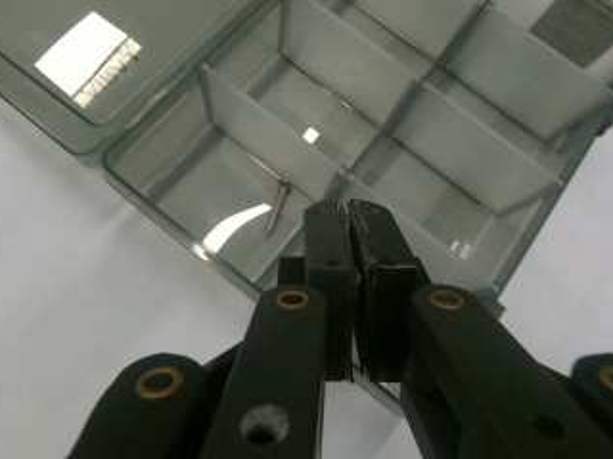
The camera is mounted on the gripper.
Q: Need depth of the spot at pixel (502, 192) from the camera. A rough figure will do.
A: ~17 centimeters.
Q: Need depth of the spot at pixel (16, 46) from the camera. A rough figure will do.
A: ~18 centimeters.
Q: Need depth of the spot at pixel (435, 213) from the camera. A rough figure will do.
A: ~19 centimeters.
